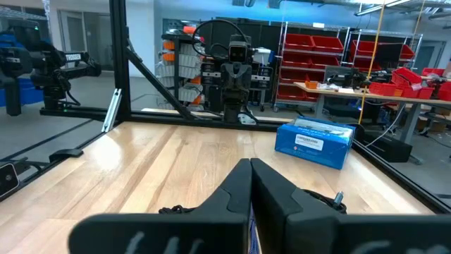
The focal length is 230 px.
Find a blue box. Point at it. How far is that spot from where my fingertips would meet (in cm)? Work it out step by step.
Where the fingertips would meet: at (246, 166), depth ≈ 10.9 cm
Blue box: at (315, 140), depth ≈ 53.7 cm
Forward = object depth - fingertip depth = 53.7 - 10.9 = 42.8 cm
Right of the fingertips ≈ 20.4 cm
Down from the fingertips ≈ 1.0 cm
Straight-line distance = sqrt(forward^2 + right^2 + down^2) = sqrt(42.8^2 + 20.4^2 + 1.0^2) = 47.4 cm
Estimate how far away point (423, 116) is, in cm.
328.1
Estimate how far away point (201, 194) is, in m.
0.397
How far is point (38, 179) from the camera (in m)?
0.398
